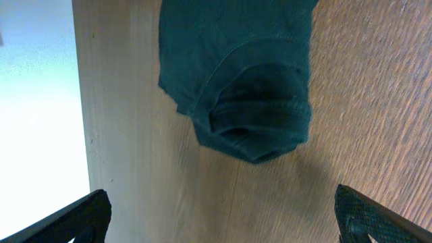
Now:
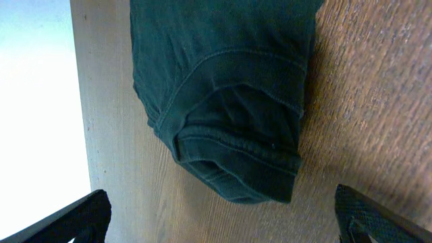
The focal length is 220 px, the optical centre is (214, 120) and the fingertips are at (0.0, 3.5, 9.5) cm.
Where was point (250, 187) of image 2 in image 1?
[279, 130]
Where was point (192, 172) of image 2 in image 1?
[220, 145]
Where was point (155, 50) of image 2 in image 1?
[187, 49]
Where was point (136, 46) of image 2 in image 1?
[166, 49]
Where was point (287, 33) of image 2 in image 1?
[300, 22]
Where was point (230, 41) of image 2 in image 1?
[256, 32]
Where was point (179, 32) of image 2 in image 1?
[211, 32]
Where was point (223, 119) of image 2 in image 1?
[249, 92]
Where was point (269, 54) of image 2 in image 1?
[287, 38]
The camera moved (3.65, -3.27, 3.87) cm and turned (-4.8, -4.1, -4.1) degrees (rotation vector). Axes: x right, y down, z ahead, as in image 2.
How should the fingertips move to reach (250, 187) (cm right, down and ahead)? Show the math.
Match in image 1: (279, 130)
Lens distortion: small
Corrected for the turn = (279, 130) rotated by (4.8, 4.1, 4.1) degrees = (296, 117)
Shift in y = 117 - 187 = -70 px
Pixels from centre = 117 - 120 = -3 px
Depth = (focal length * move down - pixels from centre * move ahead) / shift = (220 * (-3.27) - (-3) * 3.87) / (-70) = (-719.4 - (-11.61)) / (-70) = -707.79 / (-70) = 10.1 cm
Right of the camera = (x - centre x) * depth / focal length = (250 - 214) * 10.1 / 220 = 1.7 cm
Down from the camera = (y - centre y) * depth / focal length = (187 - 120) * 10.1 / 220 = 3.1 cm
From the fingertips = (right, down, depth) - fingertips = (1.7, 3.1, 10.1) - (0.0, 3.5, 9.5) = (1.7, -0.4, 0.6) cm
Would closing now pinch that exact spot? maybe
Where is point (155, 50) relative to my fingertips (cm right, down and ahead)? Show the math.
Match in image 1: (187, 49)
Lens distortion: small
Corrected for the turn = (187, 49) rotated by (4.8, 4.1, 4.1) degrees = (208, 27)
Shift in x = 208 - 155 = 53 px
Pixels from centre = 208 - 214 = -6 px
Depth = (focal length * move right - pixels from centre * move ahead) / shift = (220 * 3.65 - (-6) * 3.87) / 53 = (803 - (-23.22)) / 53 = 826.22 / 53 = 15.6 cm
Right of the camera = (x - centre x) * depth / focal length = (155 - 214) * 15.6 / 220 = -4.2 cm
Down from the camera = (y - centre y) * depth / focal length = (50 - 120) * 15.6 / 220 = -5.0 cm
From the fingertips = (right, down, depth) - fingertips = (-4.2, -5.0, 15.6) - (0.0, 3.5, 9.5) = (-4.2, -8.5, 6.1) cm
Would closing now pinch that exact spot? no
